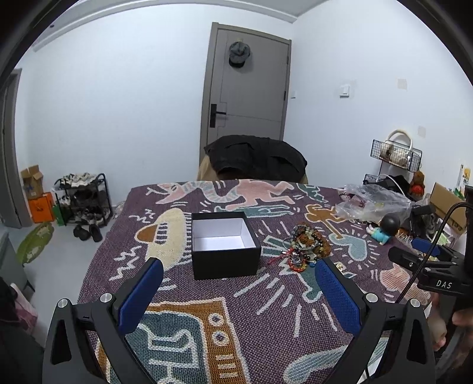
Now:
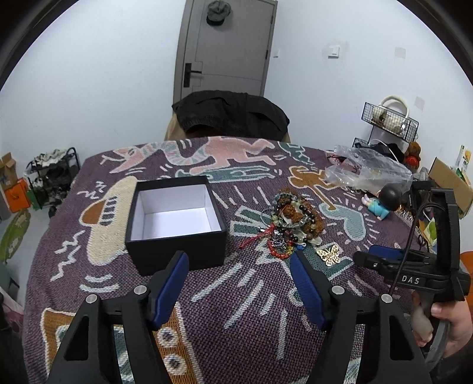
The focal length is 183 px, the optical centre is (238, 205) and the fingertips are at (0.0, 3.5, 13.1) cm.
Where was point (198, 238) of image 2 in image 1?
[241, 252]
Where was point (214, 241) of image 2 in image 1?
[252, 256]
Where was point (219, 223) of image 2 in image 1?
[255, 243]
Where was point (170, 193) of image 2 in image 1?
[215, 223]
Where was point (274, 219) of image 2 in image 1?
[293, 244]
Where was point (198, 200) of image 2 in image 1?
[236, 230]
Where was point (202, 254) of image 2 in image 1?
[242, 264]
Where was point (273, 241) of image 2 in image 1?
[291, 260]
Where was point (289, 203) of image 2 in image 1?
[304, 232]
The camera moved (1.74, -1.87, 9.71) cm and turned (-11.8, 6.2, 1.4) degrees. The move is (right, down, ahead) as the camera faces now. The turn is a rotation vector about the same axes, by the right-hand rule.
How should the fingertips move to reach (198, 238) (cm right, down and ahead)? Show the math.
Same point in image 1: (241, 252)
Lens distortion: too large to triangulate
Depth ≈ 17.1 cm
Right of the camera = (x − centre x) × depth ÷ focal length = (198 − 238) × 17.1 ÷ 183 = -3.7 cm
Down from the camera = (y − centre y) × depth ÷ focal length = (238 − 205) × 17.1 ÷ 183 = 3.1 cm
From the fingertips = (right, down, depth) − fingertips = (-3.7, 3.1, 17.1) − (0.0, 3.5, 13.1) = (-3.7, -0.4, 4.0) cm
Between the fingers? no
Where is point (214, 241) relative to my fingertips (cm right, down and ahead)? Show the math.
Same point in image 1: (252, 256)
Lens distortion: small
Without the rotation = (252, 256) rotated by (11.8, -6.2, -1.4) degrees = (233, 217)
Shift in y = 217 − 241 = -24 px
Pixels from centre = 217 − 205 = 12 px
Depth = (focal length × move down − pixels from centre × move ahead) ÷ shift = (183 × (-1.87) − 12 × 9.71) ÷ (-24) = (-342.21 − 116.52) ÷ (-24) = -458.73 ÷ (-24) = 19.1 cm
Right of the camera = (x − centre x) × depth ÷ focal length = (214 − 238) × 19.1 ÷ 183 = -2.5 cm
Down from the camera = (y − centre y) × depth ÷ focal length = (241 − 205) × 19.1 ÷ 183 = 3.8 cm
From the fingertips = (right, down, depth) − fingertips = (-2.5, 3.8, 19.1) − (0.0, 3.5, 13.1) = (-2.5, 0.3, 6.0) cm
Between the fingers? no
